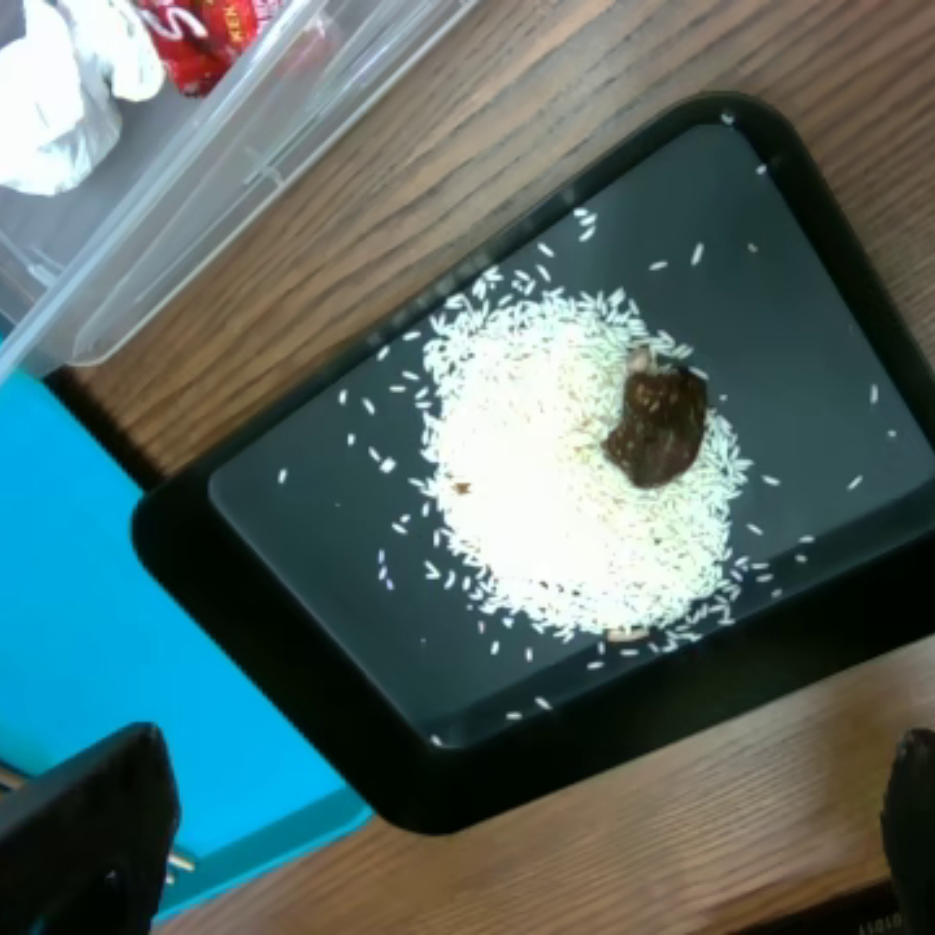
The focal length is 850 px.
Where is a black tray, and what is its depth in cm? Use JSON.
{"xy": [816, 286], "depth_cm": 27.5}
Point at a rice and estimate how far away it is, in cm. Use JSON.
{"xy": [533, 494], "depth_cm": 32.3}
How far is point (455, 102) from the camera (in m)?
0.271
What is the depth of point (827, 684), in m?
0.344
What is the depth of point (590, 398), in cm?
30.3
